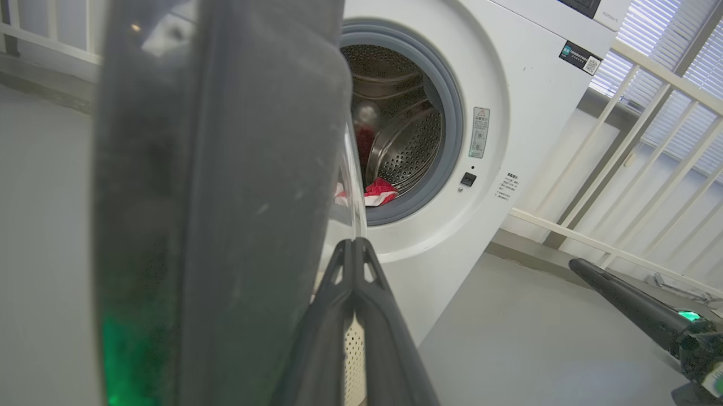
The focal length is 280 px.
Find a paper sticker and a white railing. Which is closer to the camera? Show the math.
Paper sticker: pixel (480, 122), depth ≈ 43.2 cm
White railing: pixel (644, 65), depth ≈ 100.9 cm
Comparison: 43.2 < 100.9
Closer: paper sticker
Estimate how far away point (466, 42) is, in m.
0.39
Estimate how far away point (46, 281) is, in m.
0.51
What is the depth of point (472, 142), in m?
0.45
